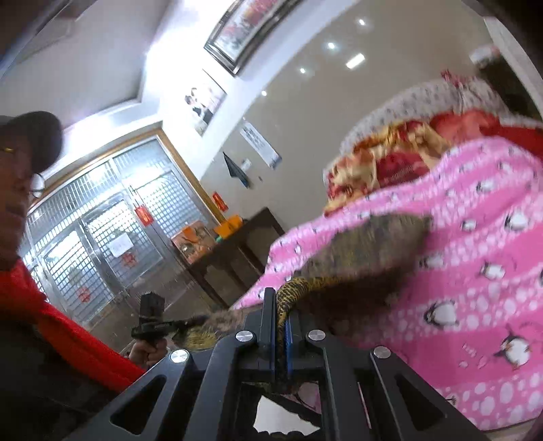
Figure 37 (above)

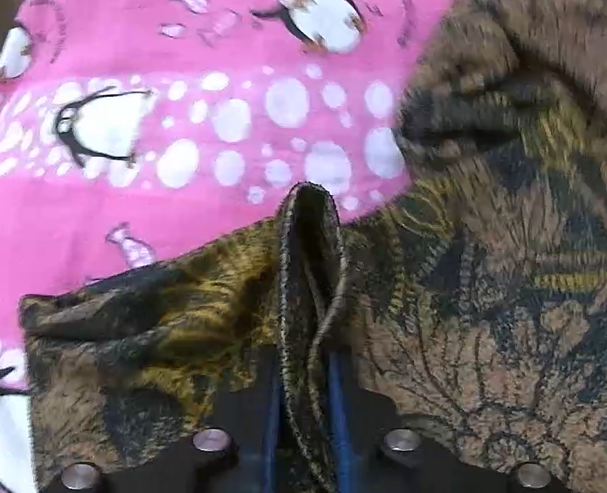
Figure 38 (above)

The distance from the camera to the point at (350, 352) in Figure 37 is 0.07m.
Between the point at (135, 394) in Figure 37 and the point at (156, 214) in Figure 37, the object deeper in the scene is the point at (156, 214) in Figure 37.
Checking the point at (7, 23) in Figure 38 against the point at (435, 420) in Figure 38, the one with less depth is the point at (435, 420) in Figure 38.
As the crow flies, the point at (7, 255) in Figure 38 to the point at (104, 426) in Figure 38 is 0.08m.
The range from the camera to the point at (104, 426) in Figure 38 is 0.10m.
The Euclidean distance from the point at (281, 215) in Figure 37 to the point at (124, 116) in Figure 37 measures 2.65m.
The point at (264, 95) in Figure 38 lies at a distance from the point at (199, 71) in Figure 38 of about 0.03m.
